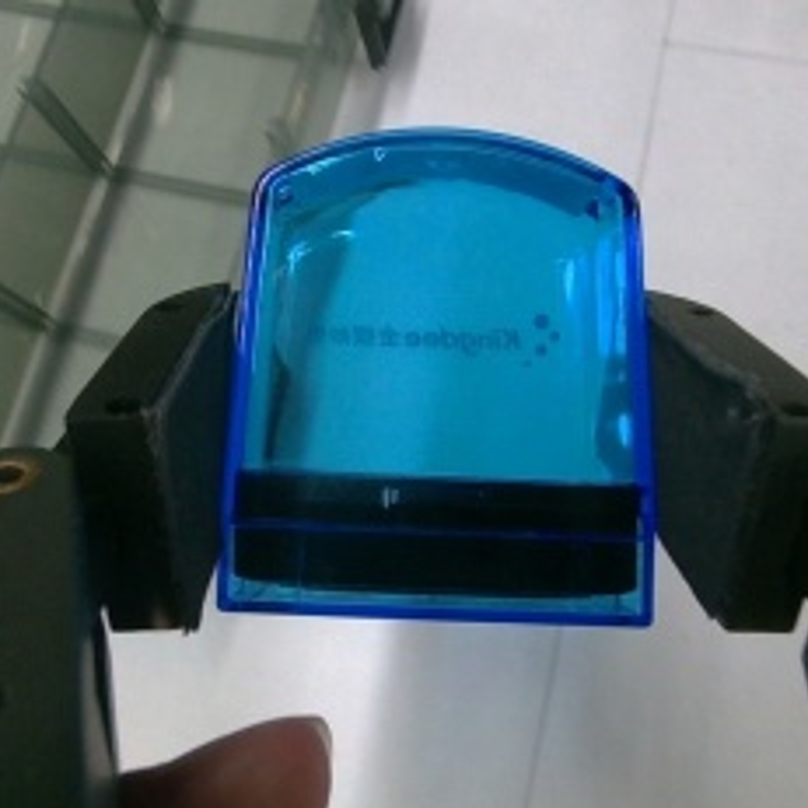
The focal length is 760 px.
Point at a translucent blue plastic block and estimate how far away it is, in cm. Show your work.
Pixel: (442, 498)
Opposite edges: (435, 618), (450, 132)
Apparent size = √((450 − 435)² + (618 − 132)²) = 486 px
Physical size ≈ 6.1 cm
Depth = focal length × physical size / apparent size = 760 × 6.1 / 486 = 9.5 cm
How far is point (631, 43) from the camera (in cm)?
21.5
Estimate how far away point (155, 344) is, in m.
0.089
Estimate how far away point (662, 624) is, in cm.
18.1
